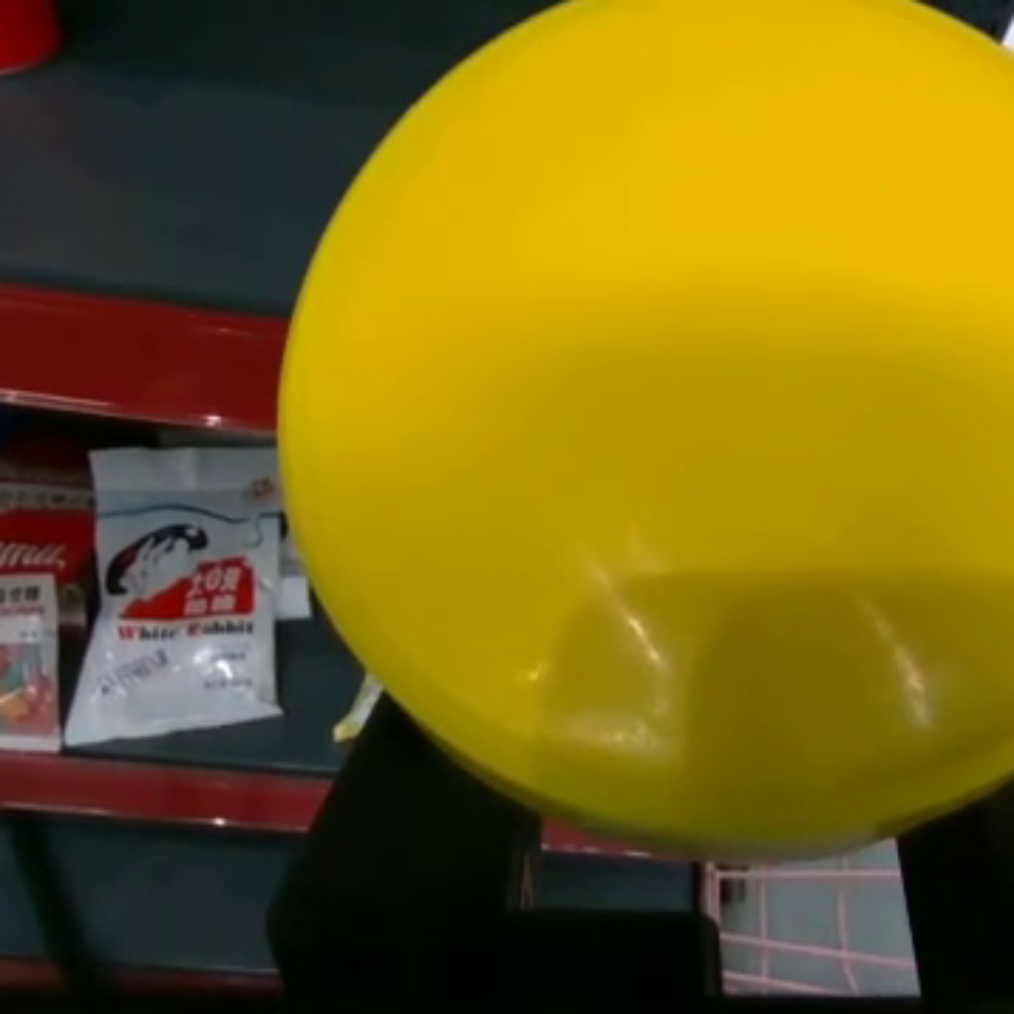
### State which way the white packet @ (179, 669) must move sideways for it to be horizontally centred in the photo.
Options: left | right
right

### Does the white packet @ (179, 669) span more than 200 mm in width?
Options: No | Yes
No

